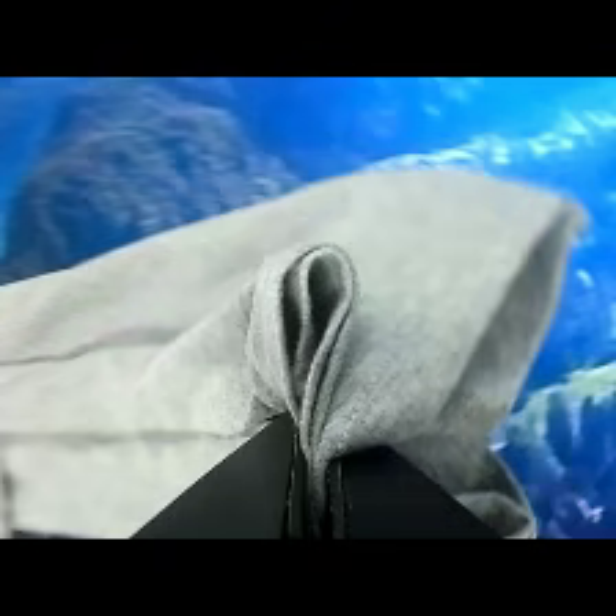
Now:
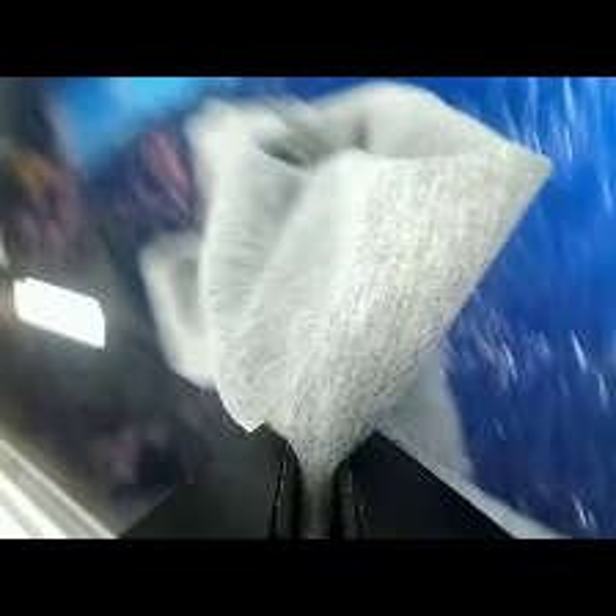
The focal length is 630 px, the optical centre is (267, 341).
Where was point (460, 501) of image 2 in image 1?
on the gripper
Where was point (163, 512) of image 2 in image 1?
on the gripper
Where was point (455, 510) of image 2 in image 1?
on the gripper
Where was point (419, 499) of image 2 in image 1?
on the gripper
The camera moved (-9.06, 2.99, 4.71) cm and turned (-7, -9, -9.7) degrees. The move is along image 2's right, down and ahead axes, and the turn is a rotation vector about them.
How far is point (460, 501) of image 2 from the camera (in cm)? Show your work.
Same point in image 1: it moves with the camera, so can't triangulate
Depth: about 11.6 cm
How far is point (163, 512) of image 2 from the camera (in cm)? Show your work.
Same point in image 1: it moves with the camera, so can't triangulate
Depth: about 11.0 cm
